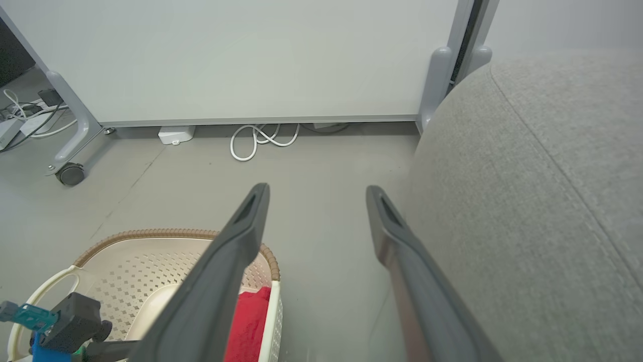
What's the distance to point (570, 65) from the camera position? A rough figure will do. About 193 mm.
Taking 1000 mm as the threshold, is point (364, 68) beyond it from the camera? Nope.
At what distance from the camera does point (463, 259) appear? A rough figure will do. 186 mm, roughly.
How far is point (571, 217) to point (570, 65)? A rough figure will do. About 156 mm, straight-line.
